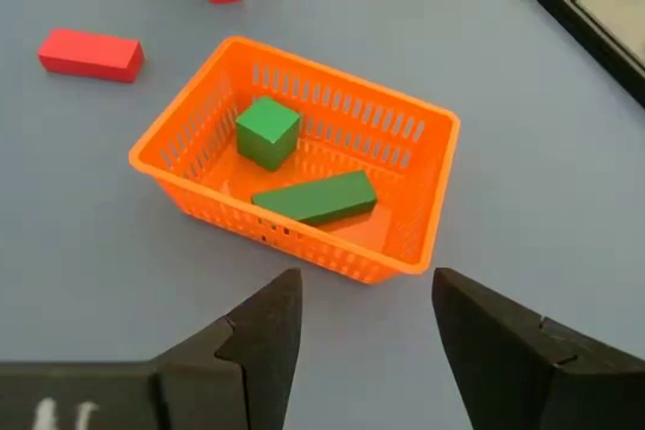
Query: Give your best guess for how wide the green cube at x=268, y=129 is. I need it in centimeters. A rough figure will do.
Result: 4 cm
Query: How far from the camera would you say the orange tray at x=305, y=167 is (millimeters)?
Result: 256 mm
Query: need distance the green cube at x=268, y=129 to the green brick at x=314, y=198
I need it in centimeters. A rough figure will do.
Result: 5 cm
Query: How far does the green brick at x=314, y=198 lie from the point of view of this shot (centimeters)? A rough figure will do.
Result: 22 cm
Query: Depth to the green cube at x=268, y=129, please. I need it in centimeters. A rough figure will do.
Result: 23 cm
